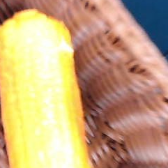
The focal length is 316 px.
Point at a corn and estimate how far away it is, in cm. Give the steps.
Location: (42, 132)
Edges: (5, 142), (84, 130)
Apparent size = sqrt((84 - 5)^2 + (142 - 130)^2) = 80 px
True size ≈ 4.3 cm
Distance from the camera = focal length * true size / apparent size = 316 * 4.3 / 80 = 17.0 cm
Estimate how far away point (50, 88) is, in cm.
16.4
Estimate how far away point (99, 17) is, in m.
0.172
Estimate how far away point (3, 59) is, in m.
0.166
